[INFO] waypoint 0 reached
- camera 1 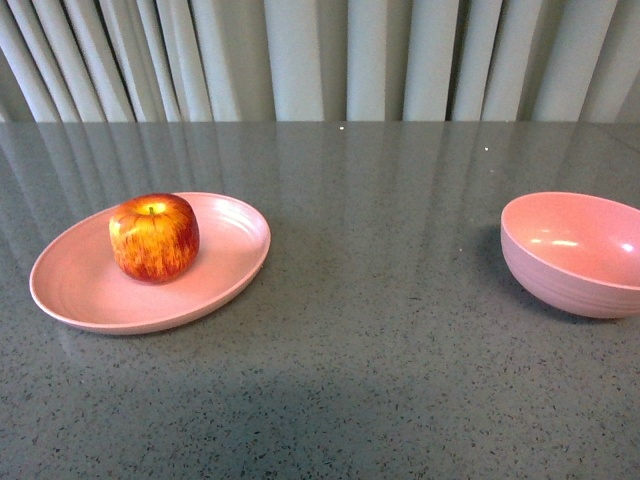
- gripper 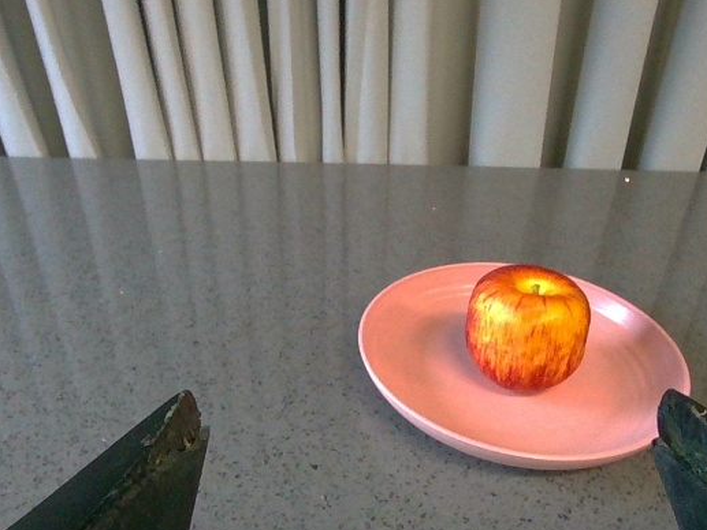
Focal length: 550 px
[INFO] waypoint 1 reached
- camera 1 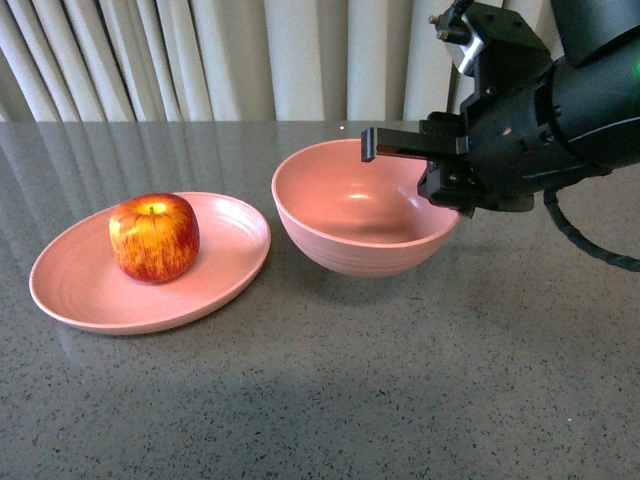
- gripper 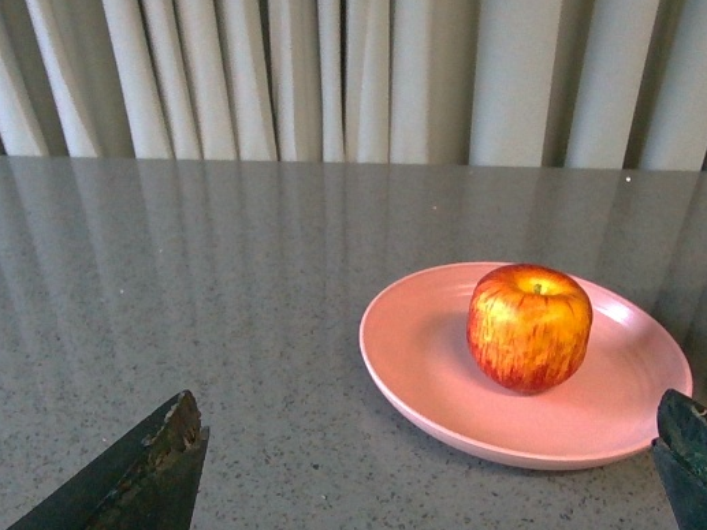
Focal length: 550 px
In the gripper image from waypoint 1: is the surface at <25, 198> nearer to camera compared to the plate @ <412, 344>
no

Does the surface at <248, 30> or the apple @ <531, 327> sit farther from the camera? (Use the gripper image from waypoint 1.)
It's the surface at <248, 30>.

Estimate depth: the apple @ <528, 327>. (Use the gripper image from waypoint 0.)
The camera is 28.6 cm from the apple @ <528, 327>.

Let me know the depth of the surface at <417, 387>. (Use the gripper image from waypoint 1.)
It's roughly 32.2 cm from the lens.

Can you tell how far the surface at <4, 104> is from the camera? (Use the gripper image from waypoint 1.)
71.9 cm, roughly.

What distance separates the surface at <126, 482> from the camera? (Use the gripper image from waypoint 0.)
Estimated at 7.3 cm.

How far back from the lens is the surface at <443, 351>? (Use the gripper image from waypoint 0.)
The depth is 35.5 cm.

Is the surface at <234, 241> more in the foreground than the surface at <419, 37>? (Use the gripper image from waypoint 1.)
yes

